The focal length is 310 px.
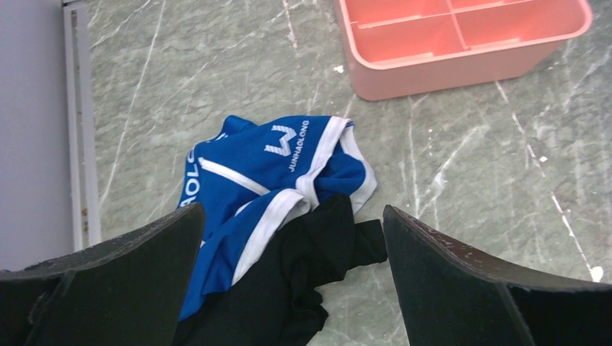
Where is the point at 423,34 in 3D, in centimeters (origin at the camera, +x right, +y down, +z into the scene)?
(13.4, -16.0, 35.0)

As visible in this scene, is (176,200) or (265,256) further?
(176,200)

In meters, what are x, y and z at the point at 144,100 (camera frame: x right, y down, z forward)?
(-0.208, -0.097, 0.402)

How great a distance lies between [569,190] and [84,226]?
0.561 m

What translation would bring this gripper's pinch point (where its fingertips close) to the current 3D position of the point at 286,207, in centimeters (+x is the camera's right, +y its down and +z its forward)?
(-1.1, 1.2, 13.3)

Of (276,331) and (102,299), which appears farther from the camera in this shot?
(276,331)

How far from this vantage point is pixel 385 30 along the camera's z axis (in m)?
0.340

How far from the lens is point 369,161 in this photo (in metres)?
0.361

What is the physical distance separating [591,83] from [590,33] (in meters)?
0.073

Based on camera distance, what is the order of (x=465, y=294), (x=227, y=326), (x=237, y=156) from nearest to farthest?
(x=465, y=294) < (x=227, y=326) < (x=237, y=156)

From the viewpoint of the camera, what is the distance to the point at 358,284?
12.83 inches

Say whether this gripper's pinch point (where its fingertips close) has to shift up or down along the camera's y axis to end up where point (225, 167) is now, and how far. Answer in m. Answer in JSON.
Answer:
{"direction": "up", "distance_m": 0.025}

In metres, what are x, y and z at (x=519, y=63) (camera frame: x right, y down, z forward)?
(0.233, -0.122, 0.336)

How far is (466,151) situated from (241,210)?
0.858 ft

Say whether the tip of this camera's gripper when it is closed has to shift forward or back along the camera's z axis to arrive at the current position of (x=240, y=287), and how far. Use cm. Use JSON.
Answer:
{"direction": "forward", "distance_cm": 13.8}

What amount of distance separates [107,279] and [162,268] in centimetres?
3.0

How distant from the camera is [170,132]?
15.24 inches

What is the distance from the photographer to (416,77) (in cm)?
33.1

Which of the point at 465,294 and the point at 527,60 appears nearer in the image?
the point at 465,294

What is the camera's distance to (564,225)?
329 mm

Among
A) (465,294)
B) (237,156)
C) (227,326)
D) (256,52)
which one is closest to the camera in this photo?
(465,294)

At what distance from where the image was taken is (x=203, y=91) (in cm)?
40.0

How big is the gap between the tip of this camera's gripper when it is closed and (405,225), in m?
0.055

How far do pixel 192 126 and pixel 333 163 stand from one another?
0.599 feet

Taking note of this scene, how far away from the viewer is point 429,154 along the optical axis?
1.179 feet

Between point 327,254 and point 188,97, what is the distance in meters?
0.265

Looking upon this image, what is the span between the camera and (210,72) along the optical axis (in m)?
0.407
